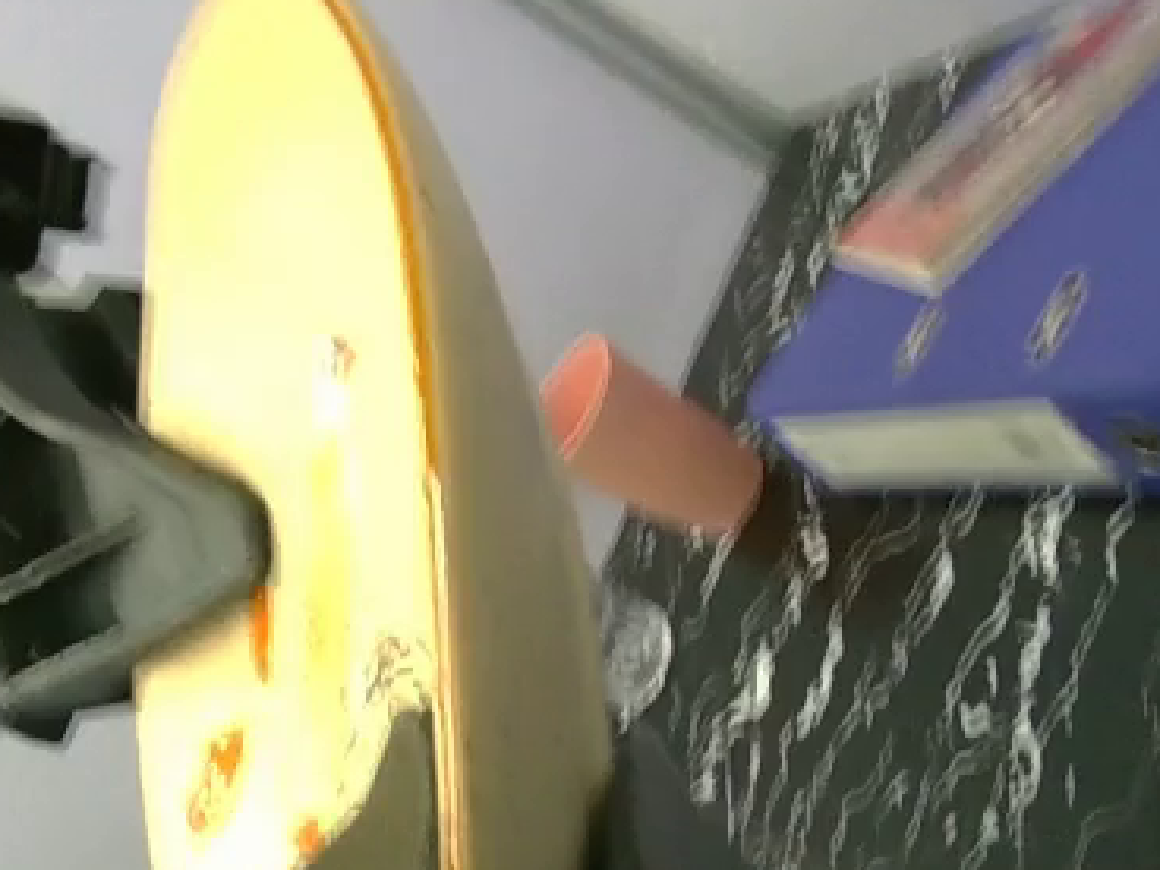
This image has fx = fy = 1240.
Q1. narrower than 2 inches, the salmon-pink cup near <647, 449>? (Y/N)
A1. N

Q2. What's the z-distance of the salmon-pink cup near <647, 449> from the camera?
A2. Somewhere near 0.708 meters.

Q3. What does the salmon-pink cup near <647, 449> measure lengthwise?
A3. I make the salmon-pink cup near <647, 449> about 0.145 meters.

